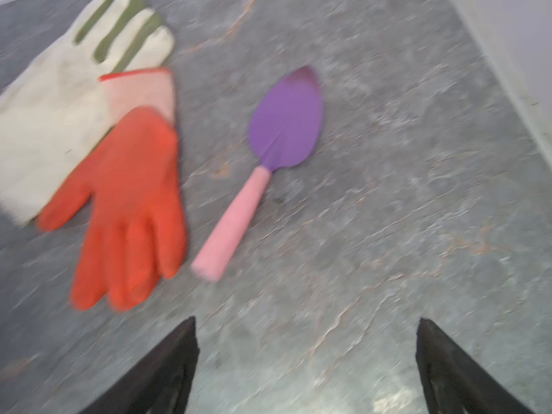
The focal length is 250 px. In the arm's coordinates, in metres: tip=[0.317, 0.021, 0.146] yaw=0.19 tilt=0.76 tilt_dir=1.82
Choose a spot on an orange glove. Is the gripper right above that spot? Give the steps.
Orange glove: pixel (130, 207)
Spot straight below the gripper: (311, 297)
Offset right in the picture ≈ -0.164 m
Offset up in the picture ≈ 0.073 m
Picture right, in the arm's axes = (cos(yaw), sin(yaw)) = (cos(0.19), sin(0.19)) = (0.982, 0.189)
Picture up, in the arm's axes = (-sin(yaw), cos(yaw)) = (-0.189, 0.982)
Move = offset right · picture right + offset up · picture up = -0.164 · (0.982, 0.189) + 0.073 · (-0.189, 0.982) = (-0.175, 0.041) m
New position = tip + move = (0.317, 0.021) + (-0.175, 0.041) = (0.142, 0.062) m
Distance to move = √((-0.175)² + 0.041²) = 0.180 m
Lined up (within 0.02 m)? 0.180 ≥ 0.02, so no
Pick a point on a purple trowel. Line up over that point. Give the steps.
Purple trowel: pixel (285, 122)
Spot straight below the gripper: (311, 297)
Offset right in the picture ≈ -0.025 m
Offset up in the picture ≈ 0.157 m
Picture right, in the arm's axes = (cos(yaw), sin(yaw)) = (cos(0.19), sin(0.19)) = (0.982, 0.189)
Picture up, in the arm's axes = (-sin(yaw), cos(yaw)) = (-0.189, 0.982)
Move = offset right · picture right + offset up · picture up = -0.025 · (0.982, 0.189) + 0.157 · (-0.189, 0.982) = (-0.054, 0.149) m
New position = tip + move = (0.317, 0.021) + (-0.054, 0.149) = (0.263, 0.170) m
Distance to move = √((-0.054)² + 0.149²) = 0.158 m
Lined up to begin with (within 0.02 m)? 0.158 ≥ 0.02, so no
